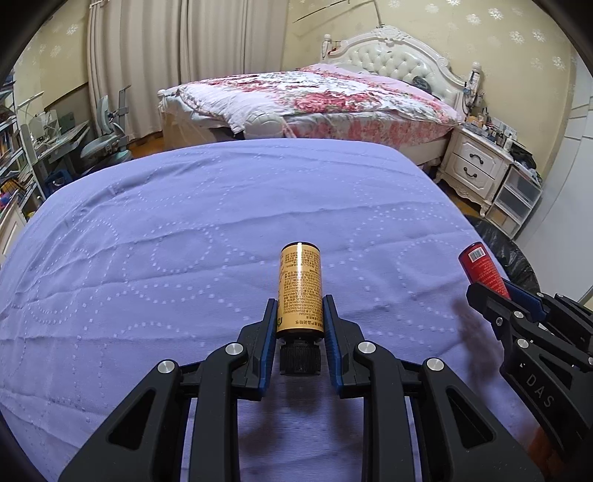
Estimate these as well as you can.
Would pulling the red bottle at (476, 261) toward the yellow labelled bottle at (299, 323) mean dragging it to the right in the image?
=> No
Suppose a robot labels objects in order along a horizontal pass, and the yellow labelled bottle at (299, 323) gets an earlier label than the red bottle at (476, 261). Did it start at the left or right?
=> Left
